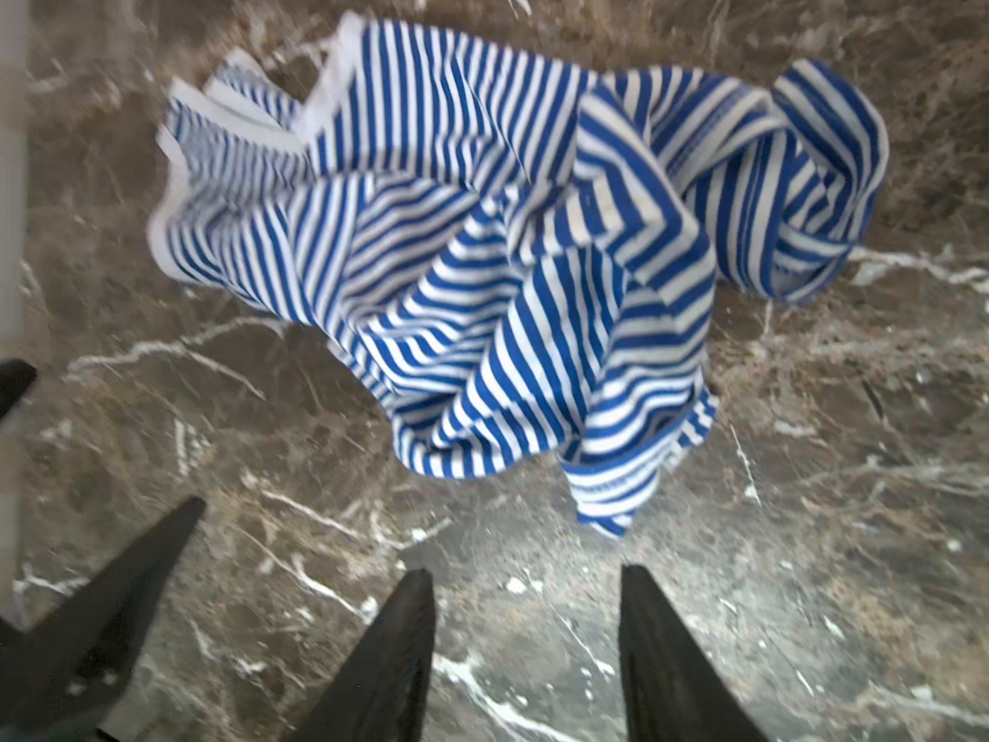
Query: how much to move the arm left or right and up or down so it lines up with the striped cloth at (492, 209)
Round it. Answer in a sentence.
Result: Translate 1 cm to the left and 5 cm up.
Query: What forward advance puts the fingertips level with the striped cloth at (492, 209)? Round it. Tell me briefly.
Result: Around 9 cm to go.
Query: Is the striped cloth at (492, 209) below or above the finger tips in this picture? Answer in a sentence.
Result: In the picture, the striped cloth at (492, 209) is above the finger tips.
